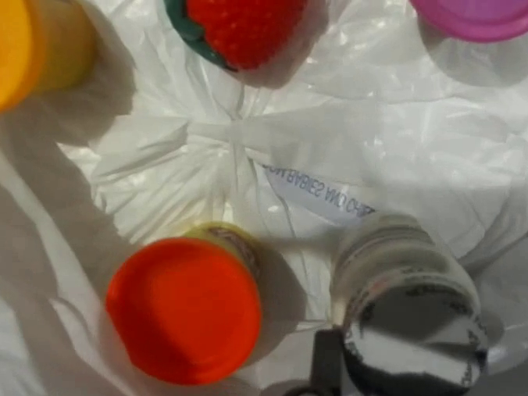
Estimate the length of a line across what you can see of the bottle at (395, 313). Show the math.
True span ≈ 3.8 cm
Opposite edges: (341, 331), (475, 289)
Apparent span = sqrt((475 - 341)^2 + (331 - 289)^2) = 140 px
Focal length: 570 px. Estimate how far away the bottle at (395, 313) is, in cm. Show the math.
Depth = focal length * true span / apparent span = 570 * 3.8 / 140 = 15.5 cm
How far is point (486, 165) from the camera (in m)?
0.215
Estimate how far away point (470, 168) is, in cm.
21.6
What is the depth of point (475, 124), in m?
0.211
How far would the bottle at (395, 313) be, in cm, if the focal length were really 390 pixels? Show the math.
Depth = focal length * true span / apparent span = 390 * 3.8 / 140 = 10.6 cm
